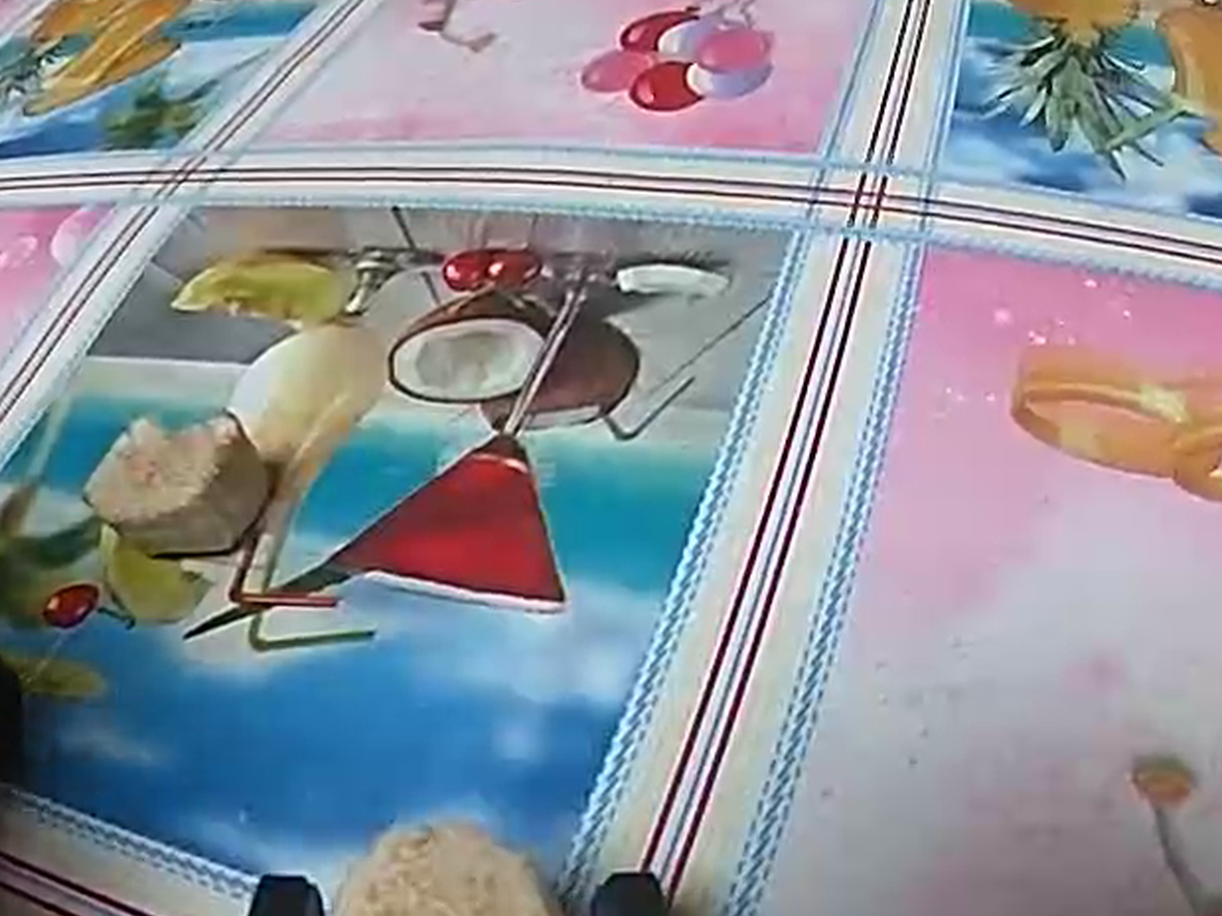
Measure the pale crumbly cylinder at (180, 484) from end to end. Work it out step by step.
Physical span ≈ 2.3 cm
Edges: (132, 545), (234, 419)
Span in pixels = √((234 - 132)² + (545 - 419)²) = 162 px
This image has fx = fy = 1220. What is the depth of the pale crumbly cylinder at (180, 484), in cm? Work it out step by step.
Distance from the camera = focal length × physical span / span in pixels = 1220 × 2.3 / 162 = 17.3 cm
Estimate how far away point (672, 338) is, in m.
0.181
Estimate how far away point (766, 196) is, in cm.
19.6
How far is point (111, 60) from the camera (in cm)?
30.8
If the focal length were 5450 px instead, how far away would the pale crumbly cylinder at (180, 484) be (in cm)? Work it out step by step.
Distance from the camera = focal length × physical span / span in pixels = 5450 × 2.3 / 162 = 77.4 cm
